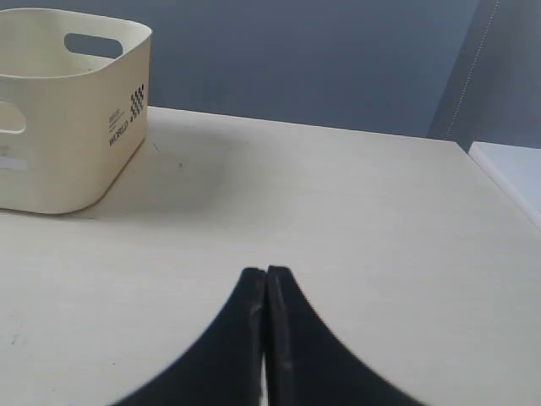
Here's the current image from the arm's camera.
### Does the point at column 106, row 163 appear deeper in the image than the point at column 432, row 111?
No

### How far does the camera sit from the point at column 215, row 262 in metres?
Roughly 0.387 m

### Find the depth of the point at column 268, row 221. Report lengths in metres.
Roughly 0.453 m

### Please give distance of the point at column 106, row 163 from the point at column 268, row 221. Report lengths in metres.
Roughly 0.179 m

